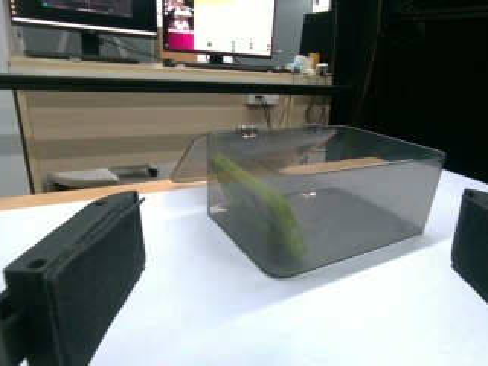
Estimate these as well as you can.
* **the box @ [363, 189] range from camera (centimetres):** 30.5
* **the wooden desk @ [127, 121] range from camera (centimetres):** 137.7
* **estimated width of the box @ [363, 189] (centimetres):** 25.6
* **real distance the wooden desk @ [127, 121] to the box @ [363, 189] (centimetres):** 128.3
